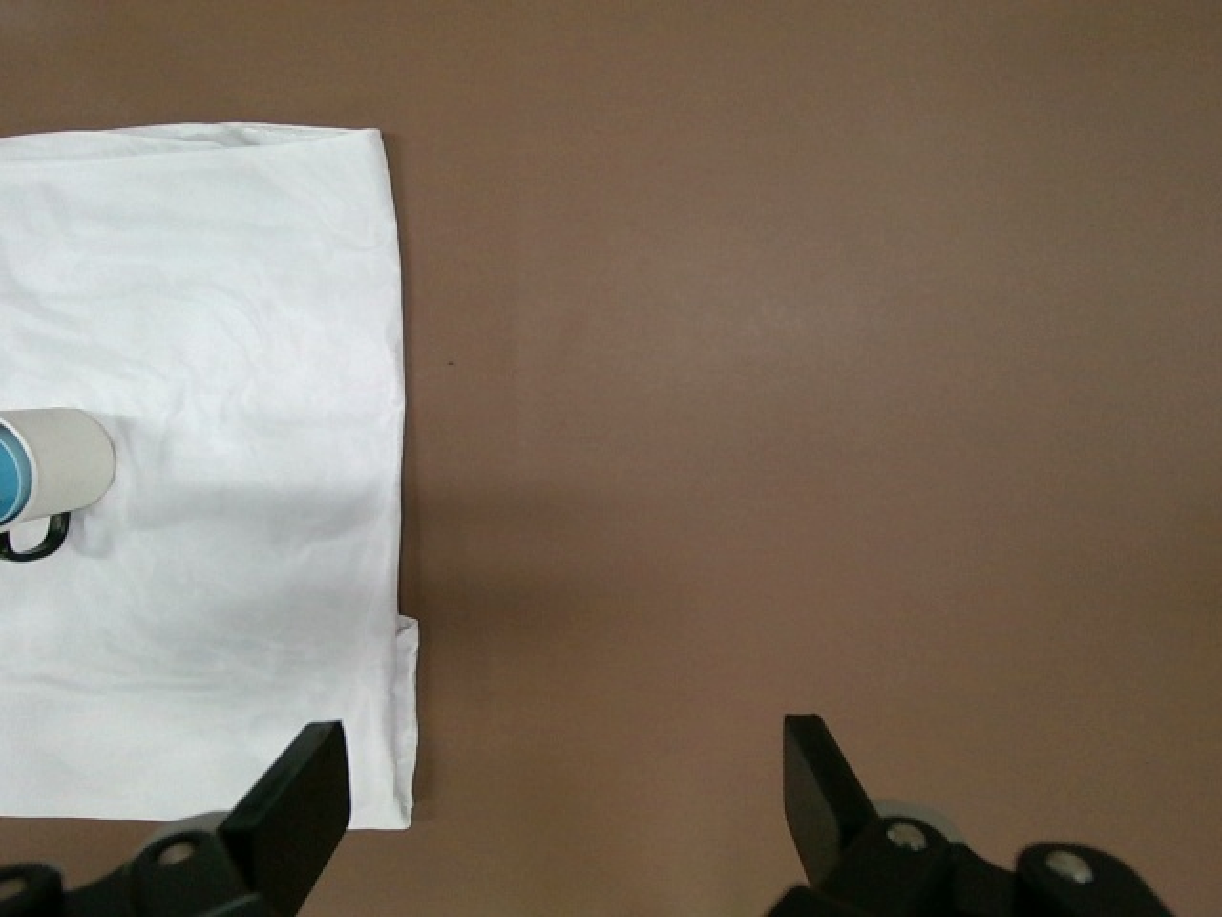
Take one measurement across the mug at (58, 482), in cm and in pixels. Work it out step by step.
True span ≈ 12.2 cm
Edge pixels: (58, 407), (58, 549)
Span in the image = 549 − 407 = 142 px
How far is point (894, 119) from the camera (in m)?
0.60
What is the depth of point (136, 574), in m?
0.63
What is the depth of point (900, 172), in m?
0.60
